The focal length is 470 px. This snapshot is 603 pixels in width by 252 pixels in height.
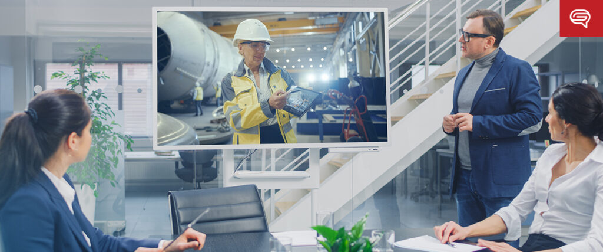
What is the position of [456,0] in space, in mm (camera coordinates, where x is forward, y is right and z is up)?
(3643, 1195, 962)

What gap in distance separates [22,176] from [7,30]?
2840 millimetres

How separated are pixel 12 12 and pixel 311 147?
2.46 meters

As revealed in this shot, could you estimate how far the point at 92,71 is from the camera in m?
3.49

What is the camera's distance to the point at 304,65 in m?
2.84

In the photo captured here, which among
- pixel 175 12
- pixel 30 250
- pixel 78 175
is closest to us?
pixel 30 250

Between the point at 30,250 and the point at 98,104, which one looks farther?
the point at 98,104

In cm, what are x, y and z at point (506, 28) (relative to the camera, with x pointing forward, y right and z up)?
(365, 158, 75)

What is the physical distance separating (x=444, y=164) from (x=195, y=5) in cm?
228

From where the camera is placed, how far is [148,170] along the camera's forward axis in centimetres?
354

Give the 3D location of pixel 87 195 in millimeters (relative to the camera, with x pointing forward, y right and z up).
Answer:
(3459, -1566, -504)

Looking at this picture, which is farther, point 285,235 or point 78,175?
point 78,175

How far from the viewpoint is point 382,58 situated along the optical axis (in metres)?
2.93

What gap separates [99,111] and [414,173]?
2.43 m

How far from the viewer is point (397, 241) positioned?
1.61 m

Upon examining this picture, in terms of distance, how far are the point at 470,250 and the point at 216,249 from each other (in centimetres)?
81

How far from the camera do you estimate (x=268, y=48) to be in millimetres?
2816

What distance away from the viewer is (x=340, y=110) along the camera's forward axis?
2.94m

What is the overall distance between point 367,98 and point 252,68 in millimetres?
731

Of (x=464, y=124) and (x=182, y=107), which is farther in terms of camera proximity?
(x=182, y=107)

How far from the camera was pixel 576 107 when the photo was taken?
5.35ft

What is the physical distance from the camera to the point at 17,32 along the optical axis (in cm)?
351

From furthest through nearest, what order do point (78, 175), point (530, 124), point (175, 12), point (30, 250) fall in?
1. point (78, 175)
2. point (175, 12)
3. point (530, 124)
4. point (30, 250)
